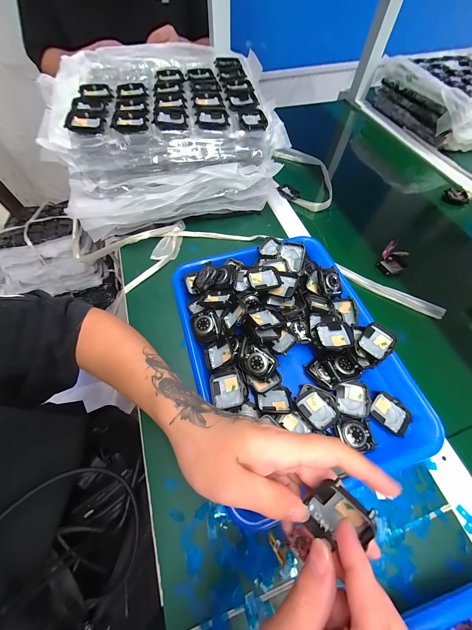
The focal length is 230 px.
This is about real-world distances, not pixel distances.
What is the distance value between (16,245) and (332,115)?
1128mm

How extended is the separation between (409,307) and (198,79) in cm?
50.0

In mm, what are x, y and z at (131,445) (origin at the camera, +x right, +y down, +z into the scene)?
(-161, 202, 354)

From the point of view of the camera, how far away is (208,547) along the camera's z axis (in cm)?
22.8

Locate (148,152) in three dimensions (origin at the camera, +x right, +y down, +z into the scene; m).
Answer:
(-0.125, -0.231, 0.326)

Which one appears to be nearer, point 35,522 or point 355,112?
point 35,522

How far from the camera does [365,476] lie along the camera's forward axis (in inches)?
5.83

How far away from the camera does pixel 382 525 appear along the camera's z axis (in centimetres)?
23.2

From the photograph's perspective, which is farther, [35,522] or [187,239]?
[187,239]

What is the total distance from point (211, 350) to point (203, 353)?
0.012 meters

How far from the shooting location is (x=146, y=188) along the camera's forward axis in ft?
1.213

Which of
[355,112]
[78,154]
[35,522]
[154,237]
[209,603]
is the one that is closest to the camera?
[209,603]

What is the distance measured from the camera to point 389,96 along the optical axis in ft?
2.039

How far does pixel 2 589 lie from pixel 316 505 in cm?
27.6

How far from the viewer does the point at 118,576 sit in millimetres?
253

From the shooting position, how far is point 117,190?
365 mm

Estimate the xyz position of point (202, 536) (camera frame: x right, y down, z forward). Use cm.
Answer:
(-3.4, 22.5, 23.2)

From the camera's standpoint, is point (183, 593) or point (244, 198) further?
point (244, 198)

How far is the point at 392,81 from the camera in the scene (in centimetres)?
59.8

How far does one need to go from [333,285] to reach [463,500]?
27.4 cm

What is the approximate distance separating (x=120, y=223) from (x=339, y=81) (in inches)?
59.75

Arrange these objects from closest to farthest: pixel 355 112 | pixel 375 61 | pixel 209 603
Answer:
pixel 209 603
pixel 375 61
pixel 355 112

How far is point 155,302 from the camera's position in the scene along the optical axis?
391mm
